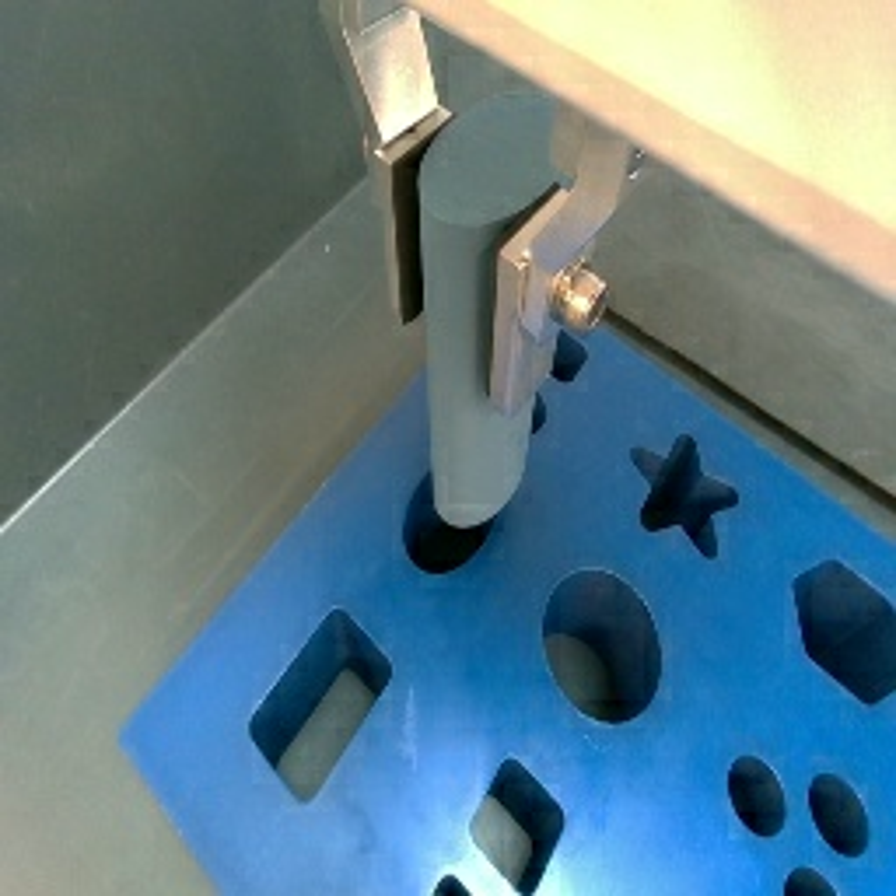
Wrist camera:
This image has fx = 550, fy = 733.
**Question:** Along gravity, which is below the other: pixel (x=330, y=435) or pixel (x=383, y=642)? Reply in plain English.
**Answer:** The one that's lower is pixel (x=330, y=435).

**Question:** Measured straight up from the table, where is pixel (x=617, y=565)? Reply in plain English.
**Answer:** Measured up from the table, pixel (x=617, y=565) is at 4.8 centimeters.

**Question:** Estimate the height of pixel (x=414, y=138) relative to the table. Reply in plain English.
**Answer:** Relative to the table, the height of pixel (x=414, y=138) is 16.1 centimeters.

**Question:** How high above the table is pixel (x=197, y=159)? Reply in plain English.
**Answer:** Relative to the table, the height of pixel (x=197, y=159) is 6.5 centimeters.

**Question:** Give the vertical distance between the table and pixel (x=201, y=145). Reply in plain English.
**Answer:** Pixel (x=201, y=145) is 6.8 centimeters above the table.

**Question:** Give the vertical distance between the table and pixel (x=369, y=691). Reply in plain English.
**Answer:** Pixel (x=369, y=691) is 0.0 centimeters above the table.

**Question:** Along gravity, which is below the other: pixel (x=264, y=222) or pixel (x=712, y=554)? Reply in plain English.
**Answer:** Of pixel (x=264, y=222) and pixel (x=712, y=554), pixel (x=264, y=222) is lower.

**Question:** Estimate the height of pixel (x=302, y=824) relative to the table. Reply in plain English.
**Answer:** Measured up from the table, pixel (x=302, y=824) is at 4.8 centimeters.

